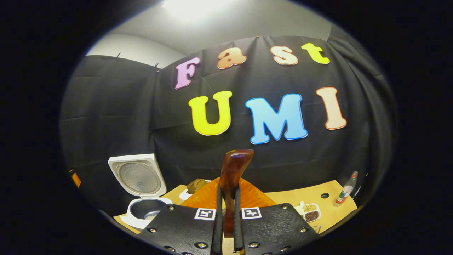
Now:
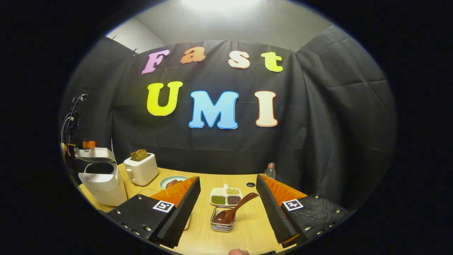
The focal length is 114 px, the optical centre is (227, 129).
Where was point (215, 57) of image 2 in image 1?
[257, 57]
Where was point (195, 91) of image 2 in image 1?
[250, 99]
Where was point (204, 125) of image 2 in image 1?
[269, 139]
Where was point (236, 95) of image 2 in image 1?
[299, 96]
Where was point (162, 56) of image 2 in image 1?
[192, 65]
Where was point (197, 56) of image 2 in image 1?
[236, 58]
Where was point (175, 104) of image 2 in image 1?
[229, 119]
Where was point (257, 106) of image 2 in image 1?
[323, 107]
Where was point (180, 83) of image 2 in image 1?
[229, 93]
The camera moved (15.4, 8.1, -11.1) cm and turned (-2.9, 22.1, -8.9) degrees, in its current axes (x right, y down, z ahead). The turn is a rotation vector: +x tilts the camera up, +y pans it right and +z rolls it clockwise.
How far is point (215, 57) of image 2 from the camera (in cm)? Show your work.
Same point in image 1: (257, 57)
Lens distortion: too large to triangulate
Depth by eye ~ 79.2 cm
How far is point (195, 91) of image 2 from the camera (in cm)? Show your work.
Same point in image 1: (250, 99)
Lens distortion: too large to triangulate
Depth by eye ~ 78.7 cm
